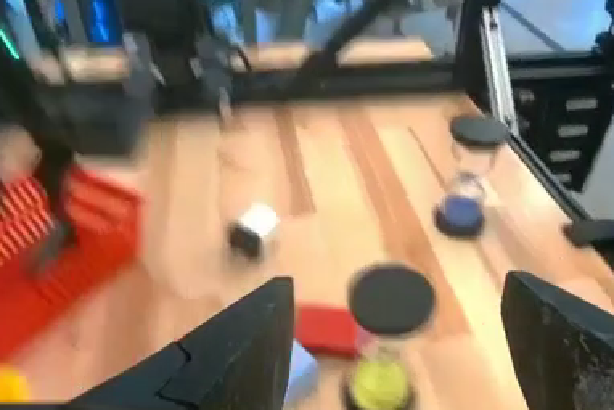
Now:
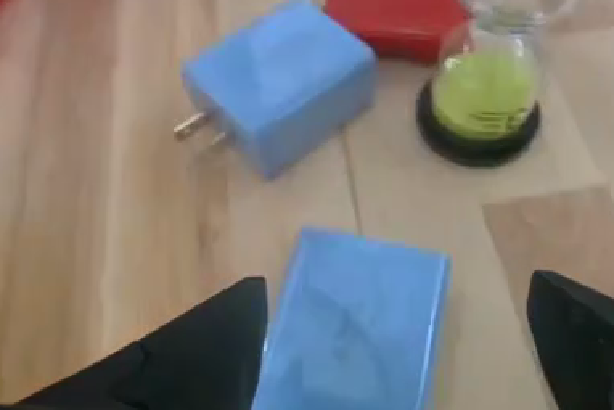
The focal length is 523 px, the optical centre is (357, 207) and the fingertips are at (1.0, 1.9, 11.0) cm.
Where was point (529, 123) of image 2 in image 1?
[409, 403]
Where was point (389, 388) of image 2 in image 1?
out of view
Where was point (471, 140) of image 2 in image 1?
out of view
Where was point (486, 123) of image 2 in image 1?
[381, 406]
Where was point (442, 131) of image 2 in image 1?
[357, 409]
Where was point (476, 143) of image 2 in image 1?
out of view
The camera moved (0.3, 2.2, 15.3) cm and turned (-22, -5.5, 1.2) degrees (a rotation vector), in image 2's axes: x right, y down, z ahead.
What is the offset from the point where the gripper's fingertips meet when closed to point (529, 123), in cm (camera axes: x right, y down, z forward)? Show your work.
In image 1: (409, 403)
Lens distortion: small
With the camera's turn undone = (409, 403) rotated by (22, 5.5, -1.2) degrees = (458, 193)
Disparity in x = 458 - 529 = -71 px
Pixels from centre = 458 - 357 = 101 px
Depth = (focal length * move right - pixels from centre * move ahead) / disparity = (523 * 0.3 - 101 * 15.3) / (-71) = (156.9 - 1545.3) / (-71) = -1388.4 / (-71) = 19.6 cm
Right of the camera = (x - centre x) * depth / focal length = (529 - 357) * 19.6 / 523 = 6.4 cm
Down from the camera = (y - centre y) * depth / focal length = (123 - 207) * 19.6 / 523 = -3.1 cm
Offset = (right, down, depth) - fingertips = (6.4, -3.1, 19.6) - (1.0, 1.9, 11.0) = (5.4, -5.0, 8.6) cm
Is that point where the fingertips would close? no
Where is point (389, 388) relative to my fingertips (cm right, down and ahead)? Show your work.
In image 1: out of view, so can't triangulate
Estimated depth ≈ 12.7 cm
Right of the camera = (x - centre x) * depth / focal length = (389 - 357) * 12.7 / 523 = 0.8 cm
Down from the camera = (y - centre y) * depth / focal length = (388 - 207) * 12.7 / 523 = 4.4 cm
Offset = (right, down, depth) - fingertips = (0.8, 4.4, 12.7) - (1.0, 1.9, 11.0) = (-0.2, 2.5, 1.7) cm
Is that point where the fingertips would close? no
